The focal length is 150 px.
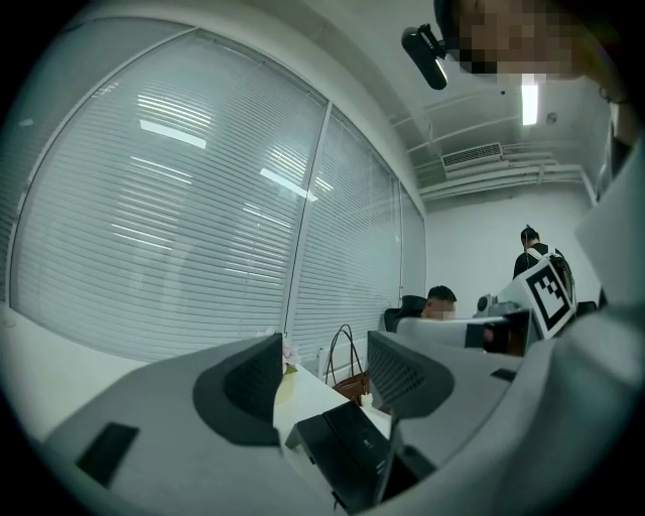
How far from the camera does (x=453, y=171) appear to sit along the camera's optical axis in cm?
147.1

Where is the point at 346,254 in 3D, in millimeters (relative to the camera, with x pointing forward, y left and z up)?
(787, -121, 23)

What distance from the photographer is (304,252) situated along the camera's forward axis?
2.031 ft

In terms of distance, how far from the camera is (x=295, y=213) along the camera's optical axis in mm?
600

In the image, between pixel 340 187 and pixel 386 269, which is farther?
pixel 386 269

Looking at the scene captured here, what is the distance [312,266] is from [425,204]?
8.066 feet

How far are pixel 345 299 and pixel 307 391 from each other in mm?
482

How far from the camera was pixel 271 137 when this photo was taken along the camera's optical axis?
0.526 meters

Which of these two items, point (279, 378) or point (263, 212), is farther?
point (263, 212)

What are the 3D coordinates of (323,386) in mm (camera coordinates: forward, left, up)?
(364, 0, -370)

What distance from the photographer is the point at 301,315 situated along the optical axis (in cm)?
59.4

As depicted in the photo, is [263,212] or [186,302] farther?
[263,212]

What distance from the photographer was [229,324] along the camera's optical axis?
41.0 centimetres

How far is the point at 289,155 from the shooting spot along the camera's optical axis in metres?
0.585

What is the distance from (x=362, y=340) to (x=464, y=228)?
218.2 cm

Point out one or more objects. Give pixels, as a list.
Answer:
- telephone (347, 447)

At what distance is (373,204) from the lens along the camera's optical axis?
101.8cm

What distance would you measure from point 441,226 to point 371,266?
181.3 centimetres
